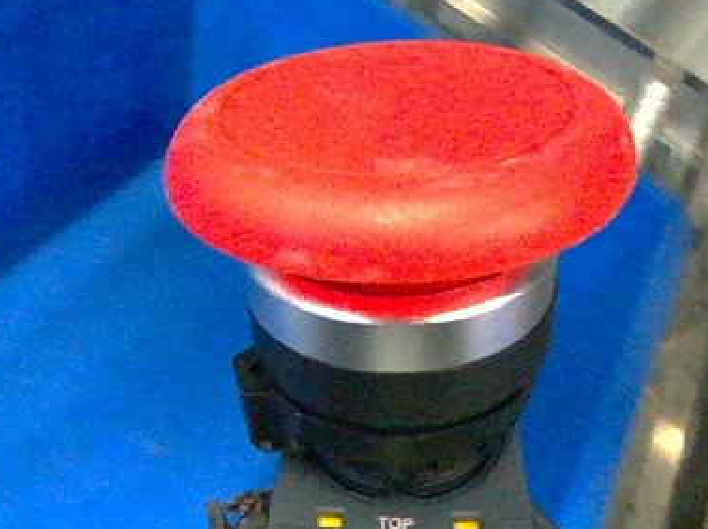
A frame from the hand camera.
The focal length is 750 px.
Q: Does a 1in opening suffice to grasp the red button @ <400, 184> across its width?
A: No.
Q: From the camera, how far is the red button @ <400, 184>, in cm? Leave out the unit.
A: 6.2
